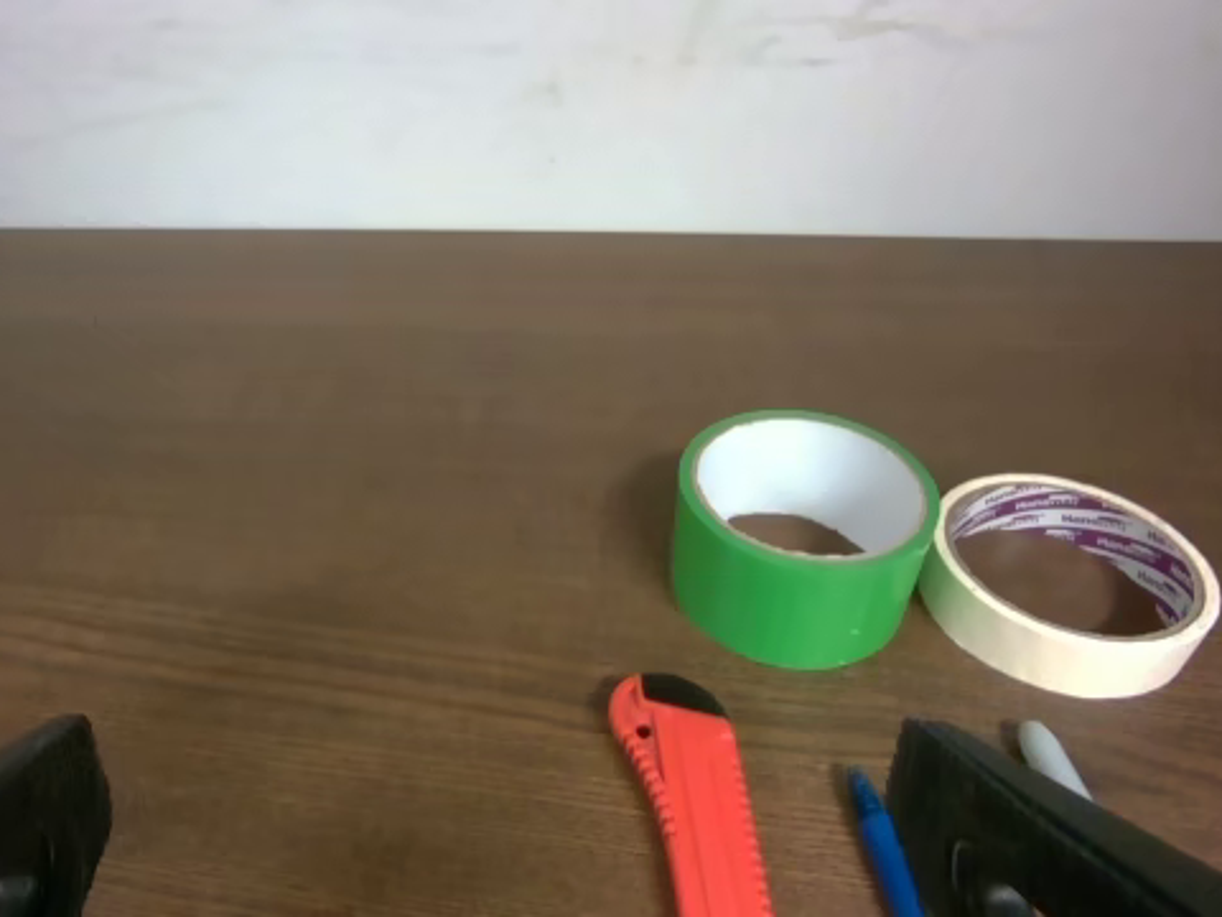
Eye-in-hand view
the green tape roll located at (x=803, y=610) aperture needed (inches)	3.2
the white tape roll located at (x=1080, y=663) to the orange box cutter located at (x=668, y=717) dist (inches)	5.4
